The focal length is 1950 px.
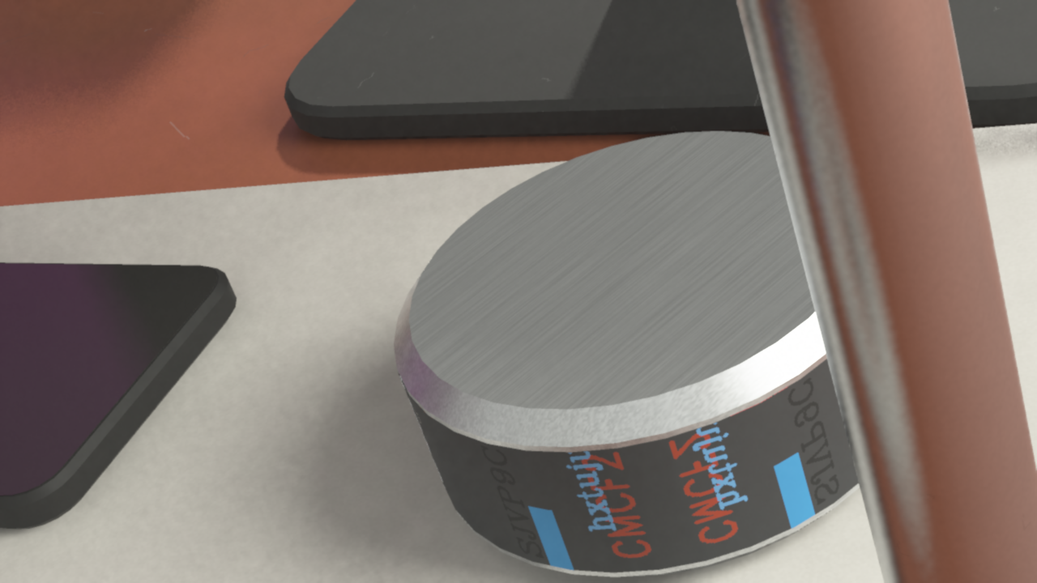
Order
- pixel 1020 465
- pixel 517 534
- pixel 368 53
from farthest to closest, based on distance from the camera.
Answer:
1. pixel 368 53
2. pixel 517 534
3. pixel 1020 465

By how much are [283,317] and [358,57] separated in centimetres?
11.4

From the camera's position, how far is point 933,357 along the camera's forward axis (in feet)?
0.673

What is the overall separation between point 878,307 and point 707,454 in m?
0.091

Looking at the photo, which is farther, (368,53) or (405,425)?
(368,53)

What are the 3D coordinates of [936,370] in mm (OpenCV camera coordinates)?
(44, 8, 206)

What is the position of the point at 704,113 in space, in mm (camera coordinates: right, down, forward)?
(41, -39, 432)

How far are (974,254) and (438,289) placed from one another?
142mm

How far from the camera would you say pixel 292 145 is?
492 millimetres

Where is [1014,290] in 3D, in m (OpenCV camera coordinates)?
(0.087, 0.000, 0.342)

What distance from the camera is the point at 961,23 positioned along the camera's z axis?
42.4cm

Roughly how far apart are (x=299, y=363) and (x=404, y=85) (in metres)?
0.111

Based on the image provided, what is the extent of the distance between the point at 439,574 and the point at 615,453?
50 mm

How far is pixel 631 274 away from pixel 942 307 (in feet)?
0.386

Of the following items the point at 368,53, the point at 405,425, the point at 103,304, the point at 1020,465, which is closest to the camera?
the point at 1020,465

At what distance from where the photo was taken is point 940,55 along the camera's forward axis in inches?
7.47

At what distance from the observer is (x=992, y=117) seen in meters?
0.402

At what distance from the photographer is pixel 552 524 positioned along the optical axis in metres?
0.303

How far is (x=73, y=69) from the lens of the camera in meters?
0.575

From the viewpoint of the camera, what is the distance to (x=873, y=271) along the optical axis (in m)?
0.200

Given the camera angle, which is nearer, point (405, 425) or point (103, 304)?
point (405, 425)

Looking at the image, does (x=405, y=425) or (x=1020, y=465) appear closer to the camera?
(x=1020, y=465)

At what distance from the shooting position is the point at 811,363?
291 millimetres
